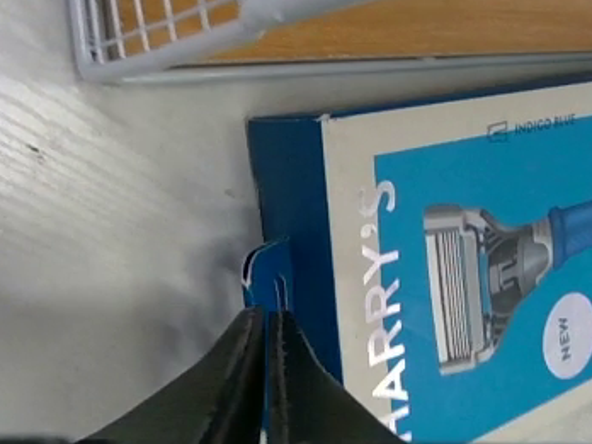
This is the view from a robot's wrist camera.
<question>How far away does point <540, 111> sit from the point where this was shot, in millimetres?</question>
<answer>about 199 mm</answer>
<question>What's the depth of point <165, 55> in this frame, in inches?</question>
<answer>about 4.5 in</answer>
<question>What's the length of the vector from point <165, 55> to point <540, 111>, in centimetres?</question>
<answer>about 12.6 cm</answer>
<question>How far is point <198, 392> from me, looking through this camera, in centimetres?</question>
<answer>about 9.4 cm</answer>
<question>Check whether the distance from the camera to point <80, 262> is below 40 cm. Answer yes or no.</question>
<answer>yes</answer>
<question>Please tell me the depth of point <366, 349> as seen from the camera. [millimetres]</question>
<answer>about 170 mm</answer>
